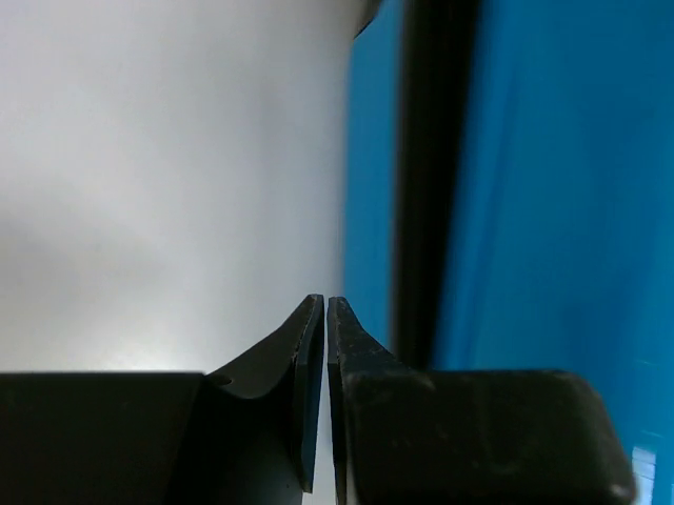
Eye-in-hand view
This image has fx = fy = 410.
depth check: point (350, 82) vs point (258, 379), which is farther
(a) point (350, 82)
(b) point (258, 379)
Answer:
(a)
depth check: point (279, 343) vs point (591, 172), which is farther
(a) point (591, 172)
(b) point (279, 343)
Answer:
(a)
depth check: point (27, 283) vs point (655, 234), which is farther
(a) point (27, 283)
(b) point (655, 234)
Answer:
(a)
What's the range from the camera to point (107, 170)?
(a) 0.24m
(b) 0.13m
Answer:
(a)
Estimate how far point (107, 170) lies from point (27, 283) in the physical scene.
(a) 0.04m
(b) 0.01m
(c) 0.08m
(d) 0.02m
Answer:
(c)
